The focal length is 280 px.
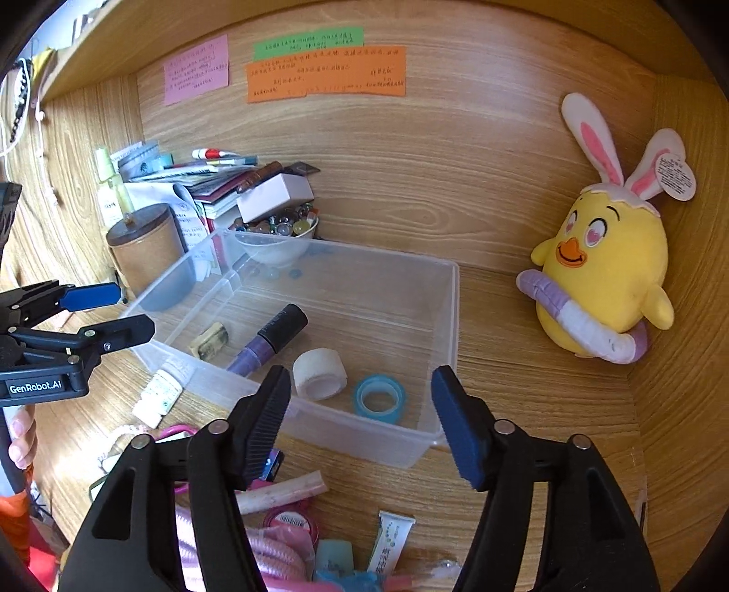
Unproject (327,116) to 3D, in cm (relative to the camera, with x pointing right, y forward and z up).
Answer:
(-3.7, 28.6, 22.5)

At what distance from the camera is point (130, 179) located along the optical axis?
0.924ft

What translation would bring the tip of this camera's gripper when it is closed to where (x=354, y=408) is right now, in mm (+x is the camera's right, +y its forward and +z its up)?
(-4, 71, -42)

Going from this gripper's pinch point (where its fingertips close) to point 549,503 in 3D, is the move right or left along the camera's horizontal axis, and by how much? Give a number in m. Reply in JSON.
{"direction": "right", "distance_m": 0.053}

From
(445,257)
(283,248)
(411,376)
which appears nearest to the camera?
(411,376)

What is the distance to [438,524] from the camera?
0.139m

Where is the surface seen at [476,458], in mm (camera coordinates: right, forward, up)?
(32, 64, -43)

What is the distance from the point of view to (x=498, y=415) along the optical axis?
199 millimetres

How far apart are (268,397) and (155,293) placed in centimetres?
19.9

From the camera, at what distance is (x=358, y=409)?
194 millimetres

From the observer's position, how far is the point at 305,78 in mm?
255

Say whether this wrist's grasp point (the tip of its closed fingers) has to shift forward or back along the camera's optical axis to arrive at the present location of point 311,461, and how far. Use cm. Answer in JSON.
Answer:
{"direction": "forward", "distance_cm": 4.9}

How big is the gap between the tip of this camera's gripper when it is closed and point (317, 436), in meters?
0.070

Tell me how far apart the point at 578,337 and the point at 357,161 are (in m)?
0.304

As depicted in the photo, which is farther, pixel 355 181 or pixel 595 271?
pixel 355 181

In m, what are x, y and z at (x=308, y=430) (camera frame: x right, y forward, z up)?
(-0.032, 0.164, -0.081)

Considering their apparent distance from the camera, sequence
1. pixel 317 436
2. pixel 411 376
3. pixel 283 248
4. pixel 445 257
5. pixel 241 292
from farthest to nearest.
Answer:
pixel 445 257, pixel 241 292, pixel 283 248, pixel 411 376, pixel 317 436

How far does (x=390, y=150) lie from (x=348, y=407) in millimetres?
278

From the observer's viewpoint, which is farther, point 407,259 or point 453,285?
point 407,259

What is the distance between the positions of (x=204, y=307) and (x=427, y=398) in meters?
0.247

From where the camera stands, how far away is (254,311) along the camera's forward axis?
0.965ft

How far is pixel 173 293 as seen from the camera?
0.233m

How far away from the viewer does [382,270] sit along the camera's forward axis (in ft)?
0.847

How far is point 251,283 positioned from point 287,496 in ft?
0.817

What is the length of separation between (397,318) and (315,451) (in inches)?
6.05

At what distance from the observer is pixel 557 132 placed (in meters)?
0.214

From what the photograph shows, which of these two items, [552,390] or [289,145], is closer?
[552,390]
